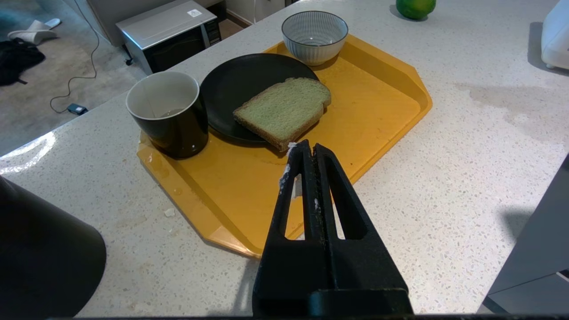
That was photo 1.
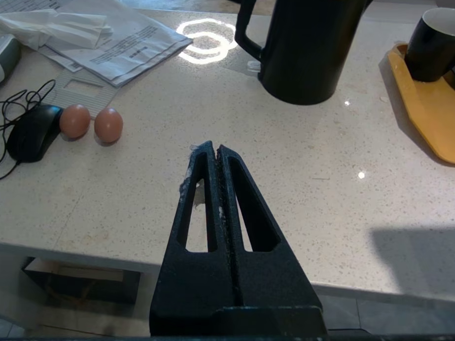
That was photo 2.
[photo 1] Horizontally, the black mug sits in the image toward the left.
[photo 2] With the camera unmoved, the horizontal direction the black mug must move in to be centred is left.
